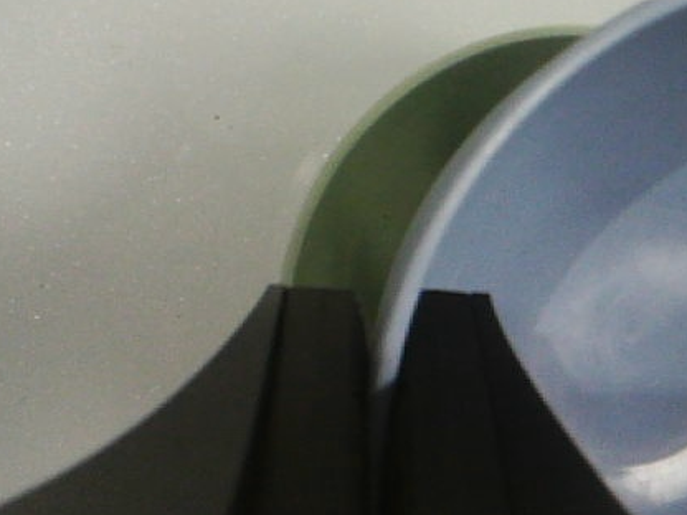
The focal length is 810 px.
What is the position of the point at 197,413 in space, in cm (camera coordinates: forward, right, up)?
(8.5, -1.5, -1.5)

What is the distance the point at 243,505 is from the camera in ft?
0.24

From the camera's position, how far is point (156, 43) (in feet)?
0.74

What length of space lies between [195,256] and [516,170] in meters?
0.12

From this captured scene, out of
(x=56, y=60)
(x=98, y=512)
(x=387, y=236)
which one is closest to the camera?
(x=98, y=512)

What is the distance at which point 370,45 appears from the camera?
231 millimetres

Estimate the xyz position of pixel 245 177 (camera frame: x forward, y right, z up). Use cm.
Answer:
(23.0, -2.8, 2.3)

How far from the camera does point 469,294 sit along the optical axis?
11.5 centimetres

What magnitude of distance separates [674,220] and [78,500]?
0.13 m

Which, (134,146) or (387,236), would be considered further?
(134,146)

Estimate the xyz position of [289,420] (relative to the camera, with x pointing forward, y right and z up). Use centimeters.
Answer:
(8.8, -0.6, -1.7)

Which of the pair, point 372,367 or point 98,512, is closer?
point 98,512

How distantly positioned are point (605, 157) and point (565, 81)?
0.03 meters

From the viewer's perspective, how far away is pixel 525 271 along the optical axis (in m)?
0.16

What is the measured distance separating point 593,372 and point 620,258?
24 mm

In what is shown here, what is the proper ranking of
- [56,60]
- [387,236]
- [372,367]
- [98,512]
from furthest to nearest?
[56,60] > [387,236] > [372,367] > [98,512]

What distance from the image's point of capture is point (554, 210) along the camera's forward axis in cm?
15.1

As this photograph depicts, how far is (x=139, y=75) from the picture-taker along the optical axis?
22.6cm

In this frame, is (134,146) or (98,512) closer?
(98,512)

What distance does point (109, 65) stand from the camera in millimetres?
225

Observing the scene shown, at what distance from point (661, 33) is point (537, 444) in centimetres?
7.1

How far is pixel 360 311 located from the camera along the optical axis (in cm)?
11.2

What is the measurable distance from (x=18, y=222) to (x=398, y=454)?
172mm
